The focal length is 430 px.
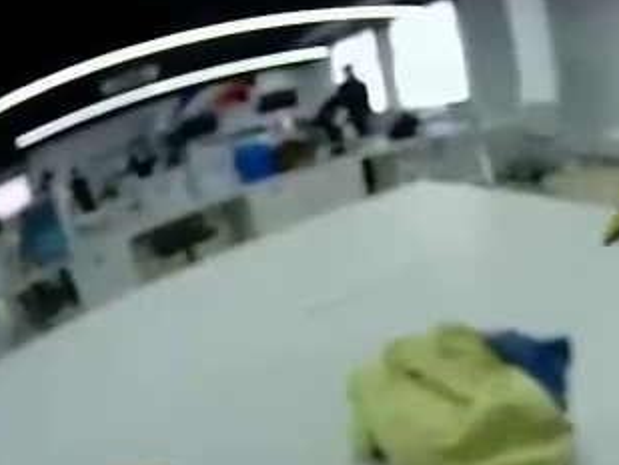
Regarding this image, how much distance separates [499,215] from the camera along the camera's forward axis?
3.241 ft

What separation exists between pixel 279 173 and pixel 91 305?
1441mm

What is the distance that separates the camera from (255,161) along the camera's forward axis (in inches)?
108.73

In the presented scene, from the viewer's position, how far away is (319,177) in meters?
2.781

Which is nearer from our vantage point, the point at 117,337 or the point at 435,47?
the point at 117,337

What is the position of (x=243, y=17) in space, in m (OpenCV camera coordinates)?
(-1.013, -2.860, 5.159)

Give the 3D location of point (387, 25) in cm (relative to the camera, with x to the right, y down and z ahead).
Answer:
(107.5, -341.2, 632.4)

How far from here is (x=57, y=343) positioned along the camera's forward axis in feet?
3.134

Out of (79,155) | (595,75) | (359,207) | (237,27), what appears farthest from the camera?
(79,155)

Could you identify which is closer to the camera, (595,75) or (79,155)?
(595,75)

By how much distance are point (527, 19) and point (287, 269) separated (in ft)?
14.921

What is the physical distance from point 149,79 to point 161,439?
260.29 inches

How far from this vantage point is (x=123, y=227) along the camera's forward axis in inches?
97.07

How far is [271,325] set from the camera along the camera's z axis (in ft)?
2.397

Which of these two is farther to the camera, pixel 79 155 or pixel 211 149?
pixel 79 155

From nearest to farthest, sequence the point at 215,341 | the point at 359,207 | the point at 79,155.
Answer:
the point at 215,341
the point at 359,207
the point at 79,155

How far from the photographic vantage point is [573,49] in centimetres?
434.8

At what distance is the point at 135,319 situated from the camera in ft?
3.088

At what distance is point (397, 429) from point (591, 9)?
225.74 inches

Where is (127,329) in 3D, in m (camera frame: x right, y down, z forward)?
(-0.428, 0.201, 0.902)

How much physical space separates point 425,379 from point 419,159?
2601 mm

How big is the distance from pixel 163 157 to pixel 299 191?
4486mm

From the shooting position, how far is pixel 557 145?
3270 millimetres
